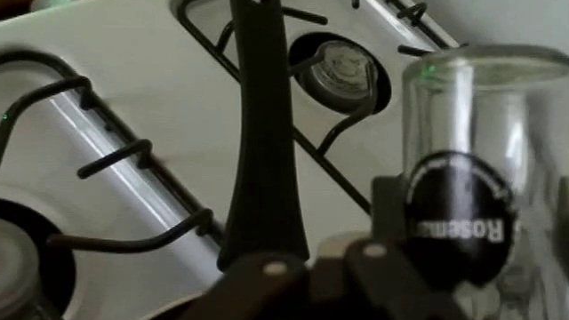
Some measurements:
| depth gap point [215, 221] vs the spice bottle near [491, 92] | 0.27 m |
| point [252, 200] depth (from camera) | 0.34 m |
| point [179, 39] camera depth | 0.50 m |
| point [16, 261] camera distance | 0.37 m |
| point [537, 94] depth | 0.14 m |
| direct distance point [476, 201]–point [16, 261] | 0.29 m |
| dist the spice bottle near [491, 92] to point [252, 200] | 0.21 m |
